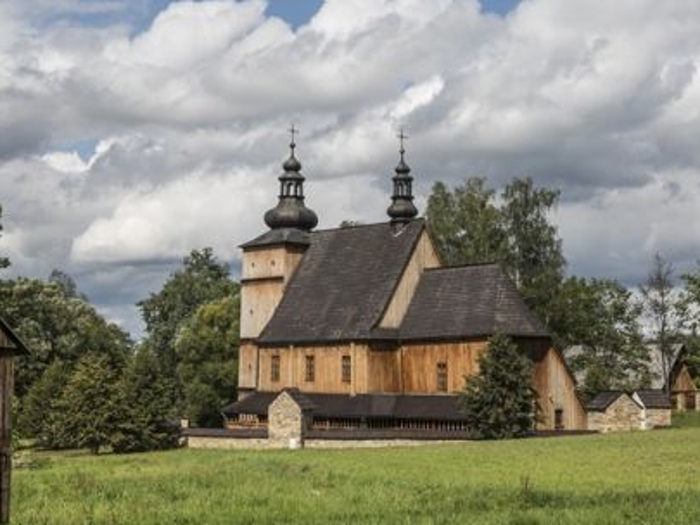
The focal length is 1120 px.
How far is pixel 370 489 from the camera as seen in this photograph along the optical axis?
22903 mm

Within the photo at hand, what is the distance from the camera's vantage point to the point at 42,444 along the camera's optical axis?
6398 cm

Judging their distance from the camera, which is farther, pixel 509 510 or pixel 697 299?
pixel 697 299

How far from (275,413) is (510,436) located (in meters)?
12.4

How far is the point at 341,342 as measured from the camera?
2478 inches

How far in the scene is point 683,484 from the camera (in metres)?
23.5

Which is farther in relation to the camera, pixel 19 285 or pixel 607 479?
pixel 19 285

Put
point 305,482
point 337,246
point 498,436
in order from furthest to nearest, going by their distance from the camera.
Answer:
point 337,246
point 498,436
point 305,482

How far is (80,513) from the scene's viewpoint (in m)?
18.1

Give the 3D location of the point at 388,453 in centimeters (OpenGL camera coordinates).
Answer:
(141, -712, -4151)

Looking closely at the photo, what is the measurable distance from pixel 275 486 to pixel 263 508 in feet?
18.6

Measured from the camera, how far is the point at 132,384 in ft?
188

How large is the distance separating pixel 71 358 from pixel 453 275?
30.6 m

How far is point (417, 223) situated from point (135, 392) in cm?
1936

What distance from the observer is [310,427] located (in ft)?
185

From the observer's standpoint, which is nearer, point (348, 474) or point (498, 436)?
point (348, 474)

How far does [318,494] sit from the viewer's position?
2159 cm

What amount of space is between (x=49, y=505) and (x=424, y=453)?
22138 mm

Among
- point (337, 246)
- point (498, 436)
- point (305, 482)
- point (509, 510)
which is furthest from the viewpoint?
point (337, 246)

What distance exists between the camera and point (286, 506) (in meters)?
18.8

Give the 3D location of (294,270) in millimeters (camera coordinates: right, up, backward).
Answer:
(-3501, -497, -70170)

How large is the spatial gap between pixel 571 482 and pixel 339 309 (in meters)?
40.3

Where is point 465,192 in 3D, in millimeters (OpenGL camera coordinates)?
(8068, 4883, -78726)
